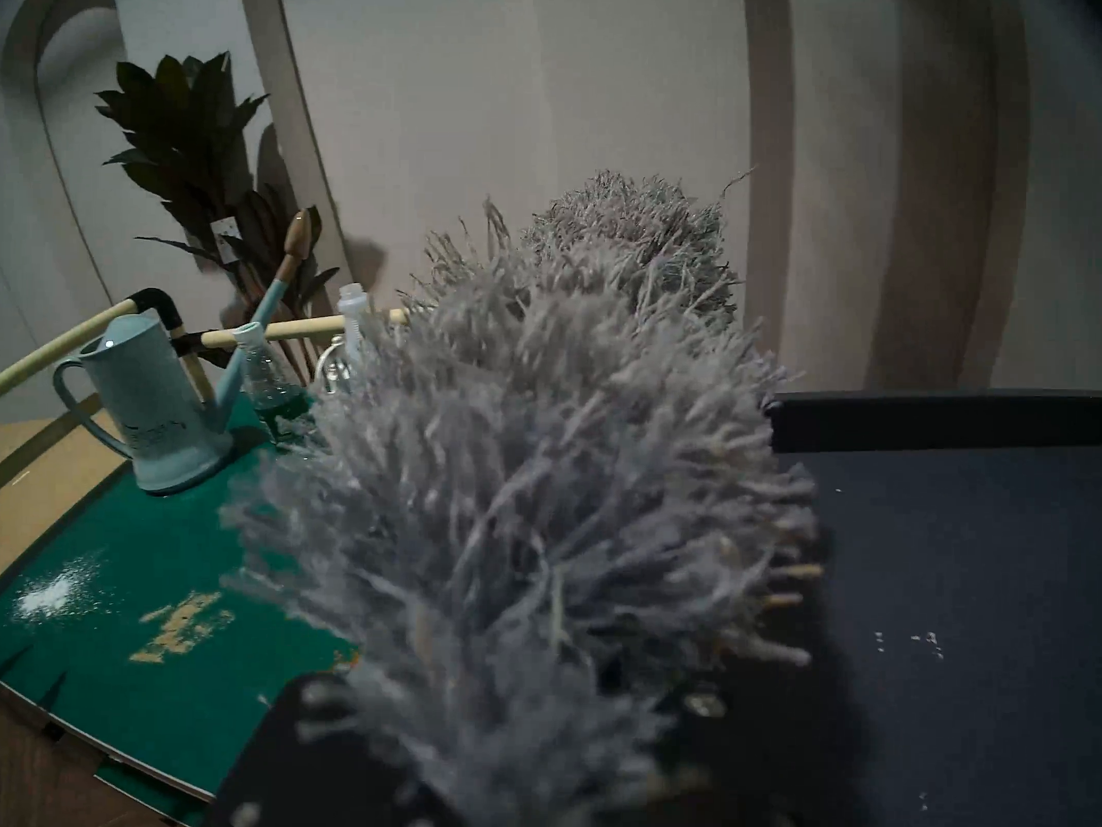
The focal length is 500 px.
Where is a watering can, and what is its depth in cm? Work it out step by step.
Pixel: (178, 440)
Edges: (106, 328), (225, 460)
Size in the image = sqrt((225 - 106)^2 + (460 - 328)^2) = 178 px
Actual size: about 22.4 cm
Depth = focal length * actual size / size in the image = 500 * 22.4 / 178 = 62.9 cm
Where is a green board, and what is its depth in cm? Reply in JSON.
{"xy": [114, 625], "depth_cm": 44.8}
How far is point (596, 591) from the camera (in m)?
0.07
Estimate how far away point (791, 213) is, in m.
1.40
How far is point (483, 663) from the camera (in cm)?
6.6
